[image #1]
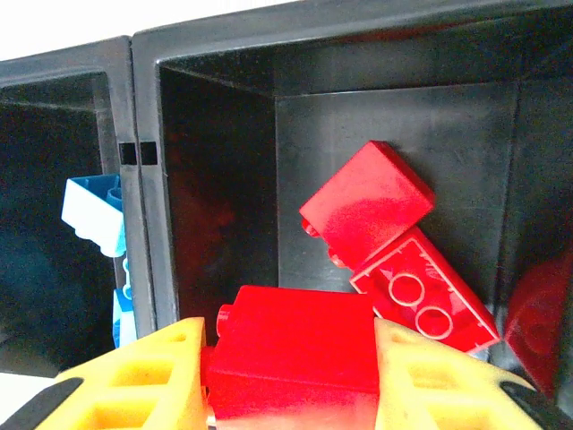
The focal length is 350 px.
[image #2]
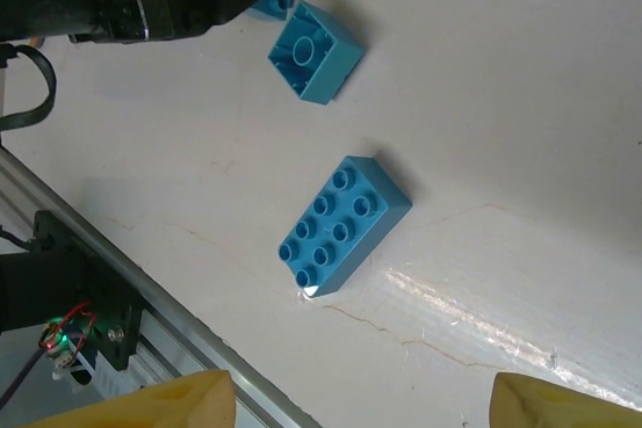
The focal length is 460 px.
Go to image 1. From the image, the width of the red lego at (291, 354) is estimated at 3.6 centimeters.
